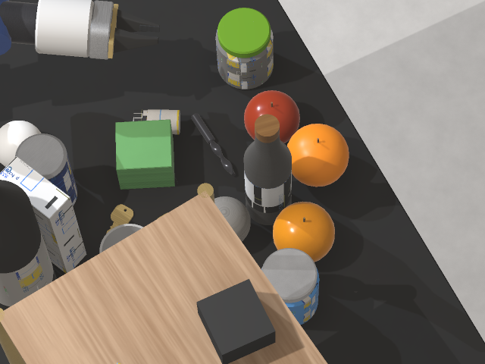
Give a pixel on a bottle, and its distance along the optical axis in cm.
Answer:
(267, 172), 201.1 cm

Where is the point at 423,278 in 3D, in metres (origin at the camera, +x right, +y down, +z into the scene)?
(0.234, 0.125, 2.110)

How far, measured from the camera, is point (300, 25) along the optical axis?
3.272 m

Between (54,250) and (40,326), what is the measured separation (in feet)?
1.014

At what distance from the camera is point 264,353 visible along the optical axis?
1.748m

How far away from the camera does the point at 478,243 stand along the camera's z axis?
120.68 inches

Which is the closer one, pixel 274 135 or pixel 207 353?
pixel 207 353

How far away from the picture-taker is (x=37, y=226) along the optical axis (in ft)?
6.398

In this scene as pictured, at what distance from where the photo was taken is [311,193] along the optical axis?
2.164m

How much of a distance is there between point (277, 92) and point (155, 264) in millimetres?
447

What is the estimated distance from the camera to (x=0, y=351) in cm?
208.2

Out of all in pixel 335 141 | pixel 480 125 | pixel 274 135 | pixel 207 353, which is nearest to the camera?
pixel 207 353

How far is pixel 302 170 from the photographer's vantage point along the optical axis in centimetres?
211.6

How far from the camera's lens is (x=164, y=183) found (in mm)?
2163

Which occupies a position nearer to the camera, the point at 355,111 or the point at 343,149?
the point at 343,149

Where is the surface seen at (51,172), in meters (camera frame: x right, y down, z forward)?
(-0.239, -0.012, 2.051)

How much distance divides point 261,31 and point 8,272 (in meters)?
0.475

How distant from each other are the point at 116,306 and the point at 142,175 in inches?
15.36
